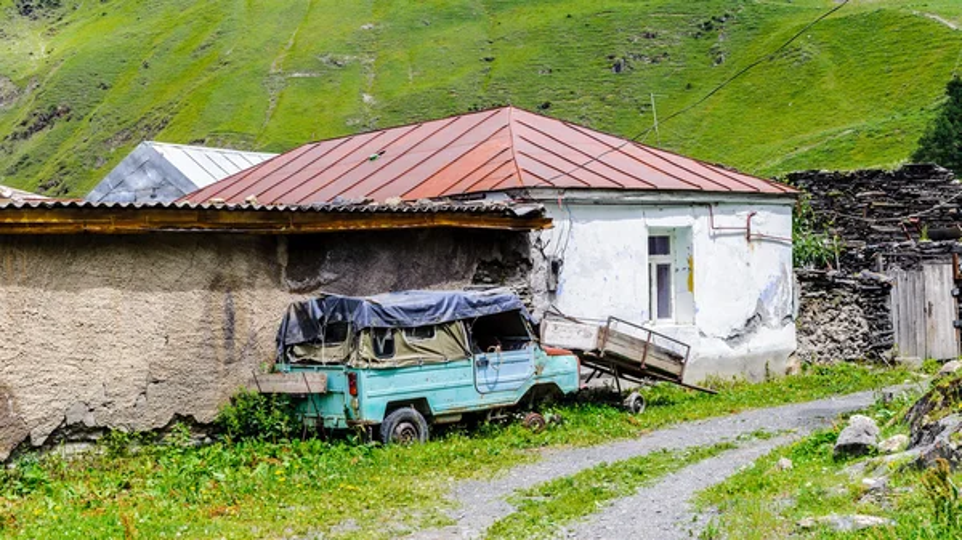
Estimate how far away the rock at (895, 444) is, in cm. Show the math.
Endpoints: (877, 448), (909, 440)
Physical size ≈ 29.9 cm
Size in pixels = √((909 − 877)² + (448 − 440)²) = 33 px
Focal length ≈ 1050 px
Depth = focal length × physical size / size in pixels = 1050 × 29.9 / 33 = 951.4 cm
